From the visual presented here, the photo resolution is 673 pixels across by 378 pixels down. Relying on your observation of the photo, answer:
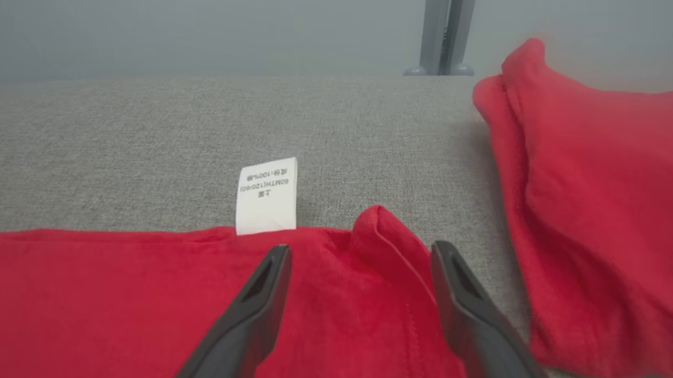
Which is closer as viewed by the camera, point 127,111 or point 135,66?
point 127,111

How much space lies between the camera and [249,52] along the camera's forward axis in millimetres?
587

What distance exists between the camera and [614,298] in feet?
0.331

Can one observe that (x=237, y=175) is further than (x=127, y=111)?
No

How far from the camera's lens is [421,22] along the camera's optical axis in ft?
1.748

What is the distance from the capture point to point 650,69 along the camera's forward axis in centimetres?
54.0

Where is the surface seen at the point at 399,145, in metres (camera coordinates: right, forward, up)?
(0.038, 0.211, 0.026)

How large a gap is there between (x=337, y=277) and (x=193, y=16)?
561mm

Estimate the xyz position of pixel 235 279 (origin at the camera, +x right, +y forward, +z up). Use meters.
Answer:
(-0.040, 0.137, -0.036)

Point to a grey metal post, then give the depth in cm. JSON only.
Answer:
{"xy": [448, 4], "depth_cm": 51.9}

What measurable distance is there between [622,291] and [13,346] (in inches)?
8.22

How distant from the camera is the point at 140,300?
134mm

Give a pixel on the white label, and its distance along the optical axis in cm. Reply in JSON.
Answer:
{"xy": [266, 197], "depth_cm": 14.3}

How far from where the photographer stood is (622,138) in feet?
0.409

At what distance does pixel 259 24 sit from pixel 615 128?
53.1 cm

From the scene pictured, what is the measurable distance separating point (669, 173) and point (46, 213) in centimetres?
26.6

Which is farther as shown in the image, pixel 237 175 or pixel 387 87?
pixel 387 87

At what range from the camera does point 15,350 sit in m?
0.122

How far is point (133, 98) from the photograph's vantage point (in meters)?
0.276
